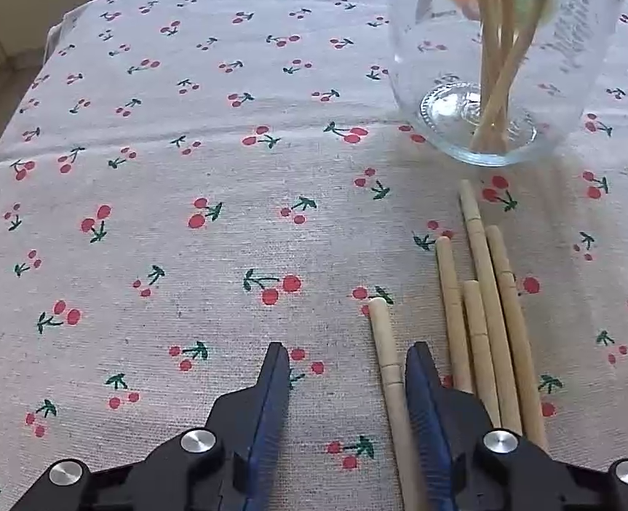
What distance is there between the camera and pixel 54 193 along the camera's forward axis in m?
0.176

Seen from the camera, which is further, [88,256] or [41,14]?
[41,14]

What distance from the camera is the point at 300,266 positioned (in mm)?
150

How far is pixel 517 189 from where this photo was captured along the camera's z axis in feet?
0.528

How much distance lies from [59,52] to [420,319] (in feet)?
0.937

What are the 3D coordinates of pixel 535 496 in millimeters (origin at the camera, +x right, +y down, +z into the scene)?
(36, 41, 61)

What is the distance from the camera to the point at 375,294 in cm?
14.3

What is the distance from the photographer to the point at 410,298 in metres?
0.141

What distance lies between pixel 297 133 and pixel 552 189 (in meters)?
0.108

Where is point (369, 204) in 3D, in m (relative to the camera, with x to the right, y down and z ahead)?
(0.020, -0.019, 0.162)

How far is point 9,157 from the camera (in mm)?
195

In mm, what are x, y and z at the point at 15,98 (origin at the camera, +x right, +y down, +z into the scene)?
(-835, -422, 987)

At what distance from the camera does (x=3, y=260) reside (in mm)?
159

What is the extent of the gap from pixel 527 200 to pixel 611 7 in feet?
0.264

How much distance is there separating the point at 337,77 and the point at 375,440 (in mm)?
164

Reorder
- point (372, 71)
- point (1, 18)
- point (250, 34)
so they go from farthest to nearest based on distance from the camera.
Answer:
point (1, 18) → point (250, 34) → point (372, 71)

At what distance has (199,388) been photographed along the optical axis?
0.128 m

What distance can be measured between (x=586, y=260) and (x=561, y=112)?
0.198 ft

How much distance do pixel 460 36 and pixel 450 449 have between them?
0.402 feet

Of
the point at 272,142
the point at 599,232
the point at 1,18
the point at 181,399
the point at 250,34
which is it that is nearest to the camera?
the point at 181,399

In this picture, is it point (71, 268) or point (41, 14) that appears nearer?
point (71, 268)

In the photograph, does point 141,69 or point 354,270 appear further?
point 141,69

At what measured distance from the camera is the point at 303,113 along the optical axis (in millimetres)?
193
